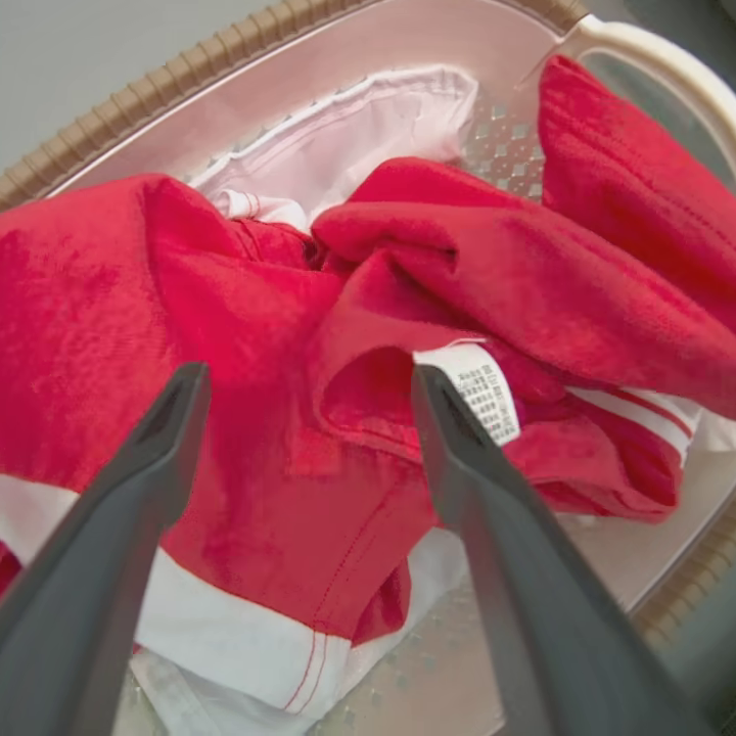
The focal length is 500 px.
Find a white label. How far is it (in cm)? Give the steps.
Position in the image: (486, 385)
Endpoints: (440, 348), (519, 425)
Size in pixels = sqrt((519 - 440)^2 + (425 - 348)^2) = 110 px
Real size: about 3.2 cm
Depth = focal length * real size / size in pixels = 500 * 3.2 / 110 = 14.5 cm
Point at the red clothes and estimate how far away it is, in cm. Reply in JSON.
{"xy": [51, 326], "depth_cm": 13.1}
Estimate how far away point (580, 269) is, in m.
0.136
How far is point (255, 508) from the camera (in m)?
0.173
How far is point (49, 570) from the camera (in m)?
0.061
